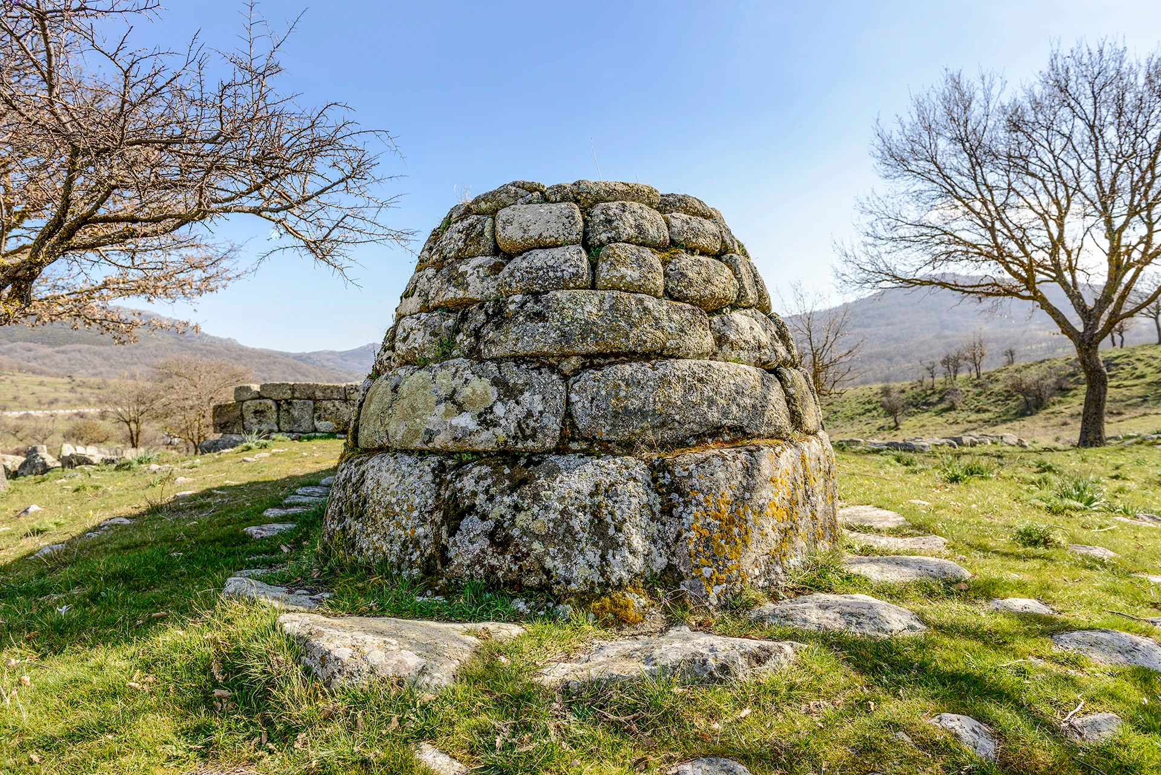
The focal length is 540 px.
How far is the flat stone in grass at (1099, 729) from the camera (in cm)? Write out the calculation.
Edges: (1077, 731), (1122, 721)
Actual size ≈ 21.2 cm
Size in the image = √((1122 - 1077)² + (731 - 721)²) = 46 px
Distance from the camera = focal length · actual size / size in the image = 540 · 21.2 / 46 = 248.9 cm
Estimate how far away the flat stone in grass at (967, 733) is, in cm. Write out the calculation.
Edges: (933, 717), (996, 760)
Actual size ≈ 33.5 cm
Size in the image = √((996 - 933)² + (760 - 717)²) = 76 px
Distance from the camera = focal length · actual size / size in the image = 540 · 33.5 / 76 = 238.0 cm
